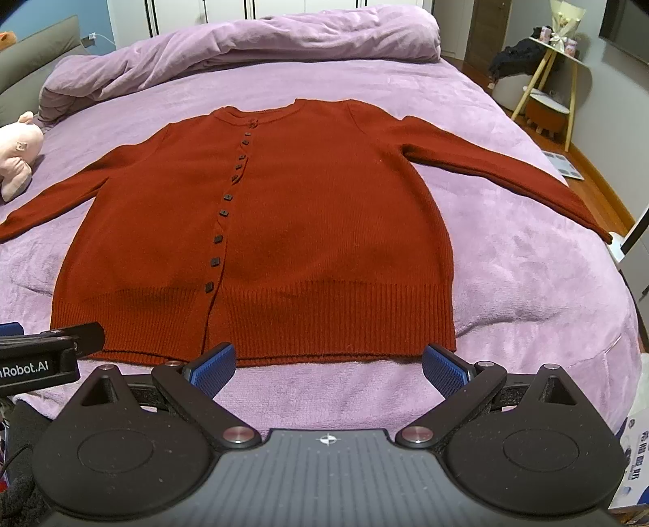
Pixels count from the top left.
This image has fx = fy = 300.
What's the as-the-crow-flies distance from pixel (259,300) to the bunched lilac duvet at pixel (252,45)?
About 900 mm, straight-line.

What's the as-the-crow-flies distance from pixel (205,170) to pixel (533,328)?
About 445 mm, straight-line.

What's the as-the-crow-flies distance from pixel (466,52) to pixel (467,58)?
About 79 mm, straight-line.

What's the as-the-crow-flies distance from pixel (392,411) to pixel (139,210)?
About 371 mm, straight-line.

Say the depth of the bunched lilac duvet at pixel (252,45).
731 mm.

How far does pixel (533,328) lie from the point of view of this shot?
It's about 249 mm away.

